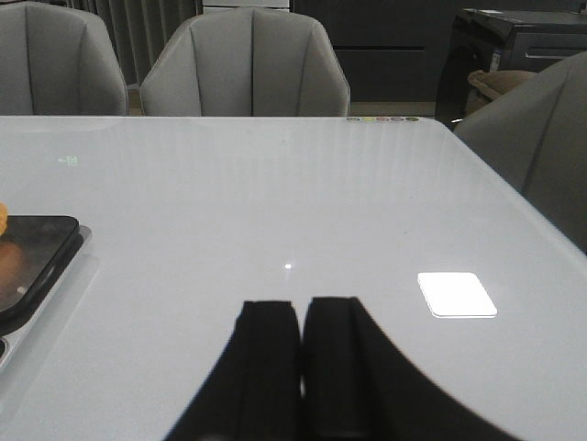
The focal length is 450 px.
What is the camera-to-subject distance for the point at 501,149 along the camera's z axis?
30.43 inches

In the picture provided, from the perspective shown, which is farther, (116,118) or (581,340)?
(116,118)

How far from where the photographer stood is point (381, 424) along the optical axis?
68 millimetres

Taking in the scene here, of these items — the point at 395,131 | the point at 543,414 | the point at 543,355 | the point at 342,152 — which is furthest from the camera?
the point at 395,131

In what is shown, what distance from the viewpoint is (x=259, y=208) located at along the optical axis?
55.1 centimetres

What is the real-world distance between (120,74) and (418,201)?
75.9 centimetres

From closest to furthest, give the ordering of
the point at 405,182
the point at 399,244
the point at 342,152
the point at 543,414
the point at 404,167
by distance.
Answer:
the point at 543,414 < the point at 399,244 < the point at 405,182 < the point at 404,167 < the point at 342,152

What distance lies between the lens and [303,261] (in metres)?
0.455

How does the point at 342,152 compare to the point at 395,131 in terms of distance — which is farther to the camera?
the point at 395,131

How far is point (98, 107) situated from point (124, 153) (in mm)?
432

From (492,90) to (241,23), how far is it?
885 mm

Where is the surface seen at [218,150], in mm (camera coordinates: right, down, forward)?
(-114, -94, 713)

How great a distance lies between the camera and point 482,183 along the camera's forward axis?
2.078ft

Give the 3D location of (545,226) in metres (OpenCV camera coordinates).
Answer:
(0.298, 0.020, 0.534)

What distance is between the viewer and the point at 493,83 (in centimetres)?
152.7

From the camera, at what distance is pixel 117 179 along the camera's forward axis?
611 millimetres

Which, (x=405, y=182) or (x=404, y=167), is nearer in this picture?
(x=405, y=182)

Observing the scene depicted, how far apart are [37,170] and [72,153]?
6.6 cm

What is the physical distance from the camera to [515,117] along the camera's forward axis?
2.472 feet

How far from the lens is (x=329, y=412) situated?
74mm

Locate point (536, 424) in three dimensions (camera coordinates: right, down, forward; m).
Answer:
(0.162, 0.141, 0.301)

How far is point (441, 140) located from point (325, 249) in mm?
410

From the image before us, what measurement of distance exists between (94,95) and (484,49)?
1.467 m
